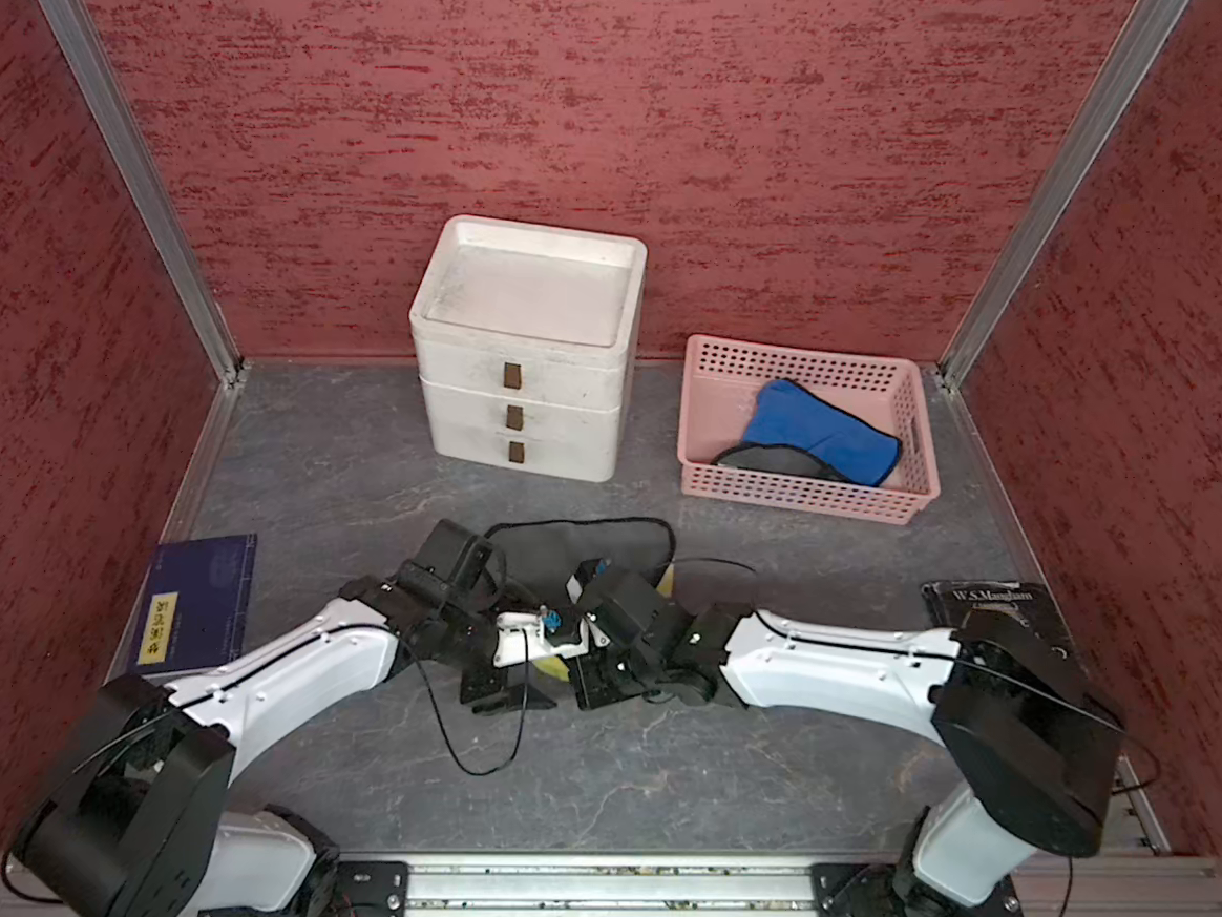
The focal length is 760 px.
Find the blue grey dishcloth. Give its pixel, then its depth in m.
(792, 429), 1.141 m
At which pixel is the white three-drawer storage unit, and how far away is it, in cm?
(526, 332), 92.7 cm
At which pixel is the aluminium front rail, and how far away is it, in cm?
(459, 908), 76.7 cm
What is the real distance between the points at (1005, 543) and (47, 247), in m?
1.245
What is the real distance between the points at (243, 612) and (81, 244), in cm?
48.1
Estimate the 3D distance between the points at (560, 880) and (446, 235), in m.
0.775
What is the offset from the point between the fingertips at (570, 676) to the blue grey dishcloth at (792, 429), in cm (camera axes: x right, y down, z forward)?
33.7, -28.4, 27.5
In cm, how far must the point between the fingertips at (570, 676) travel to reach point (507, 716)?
8.9
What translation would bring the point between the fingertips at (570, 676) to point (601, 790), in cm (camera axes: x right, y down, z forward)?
3.3, 11.1, -3.8
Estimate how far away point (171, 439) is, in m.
1.108
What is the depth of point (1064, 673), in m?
0.481
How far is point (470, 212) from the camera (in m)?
1.042
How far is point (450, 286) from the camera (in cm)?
99.2
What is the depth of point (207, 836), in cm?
44.8
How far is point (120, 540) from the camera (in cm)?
98.7
